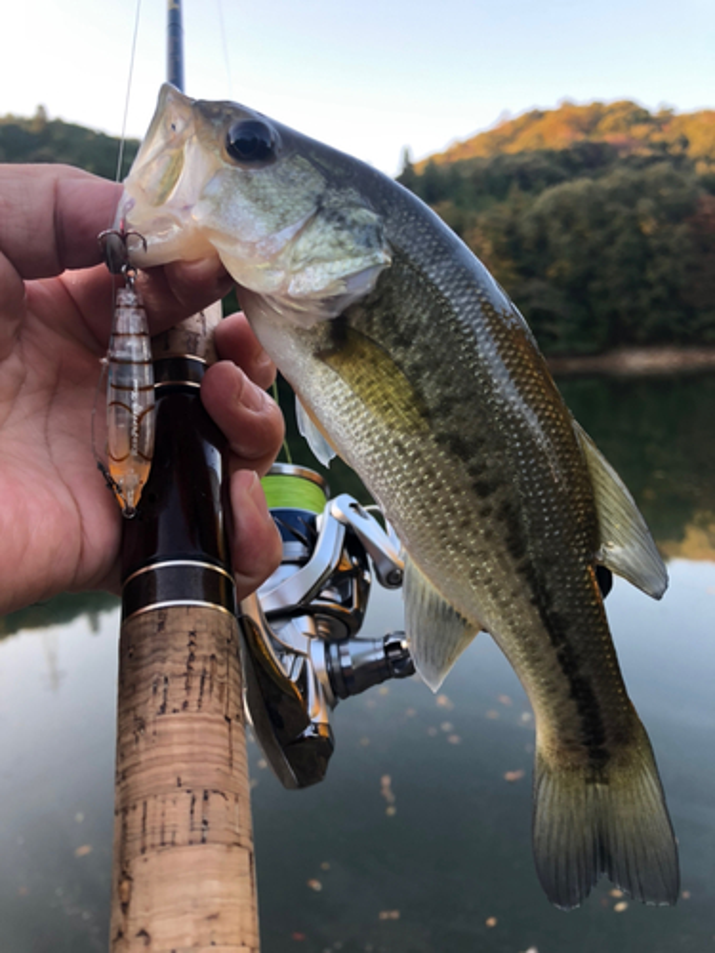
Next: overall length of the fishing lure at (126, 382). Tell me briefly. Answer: About 5 cm, I think.
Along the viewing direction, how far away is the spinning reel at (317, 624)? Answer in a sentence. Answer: It's about 29 cm away.
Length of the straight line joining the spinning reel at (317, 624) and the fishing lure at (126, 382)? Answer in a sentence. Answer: I get 14 cm.
